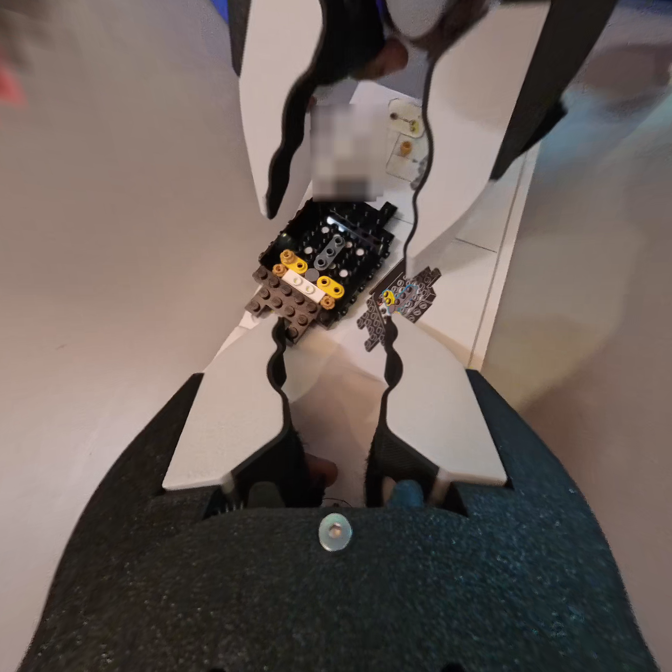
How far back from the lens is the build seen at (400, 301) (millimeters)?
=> approx. 157 mm
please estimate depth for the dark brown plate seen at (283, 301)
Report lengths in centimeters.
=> approx. 15 cm
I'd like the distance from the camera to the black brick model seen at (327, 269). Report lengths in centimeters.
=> approx. 15 cm
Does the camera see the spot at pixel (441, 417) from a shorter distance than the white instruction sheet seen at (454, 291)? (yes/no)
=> yes
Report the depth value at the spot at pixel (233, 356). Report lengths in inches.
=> approx. 4 in
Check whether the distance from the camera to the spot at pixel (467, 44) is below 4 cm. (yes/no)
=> no
